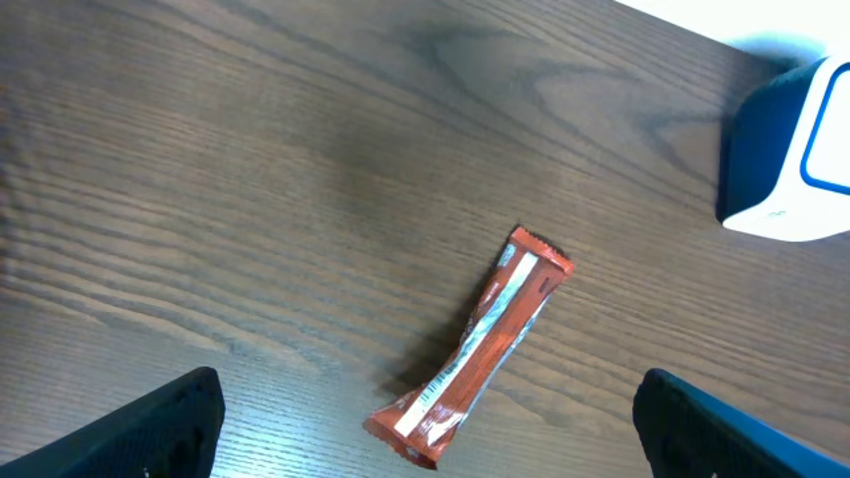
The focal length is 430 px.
Along the tool's pointing axis, how far past the tip is the red-orange snack bar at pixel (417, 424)? I need it in mm. A rough figure will do. 111mm
Across and up/down, how far is the red-orange snack bar from where the TCP is pointing? I need it in mm. A rough figure will do. left by 6mm, down by 140mm
